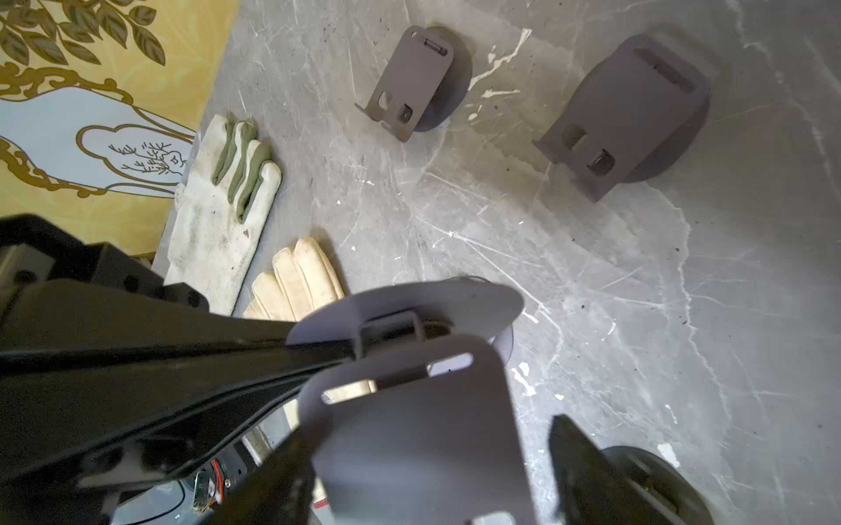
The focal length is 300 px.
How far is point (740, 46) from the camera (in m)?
0.182
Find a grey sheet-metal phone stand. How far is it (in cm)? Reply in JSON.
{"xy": [629, 123], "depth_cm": 19.0}
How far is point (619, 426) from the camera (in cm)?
20.9
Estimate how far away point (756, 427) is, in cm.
17.9
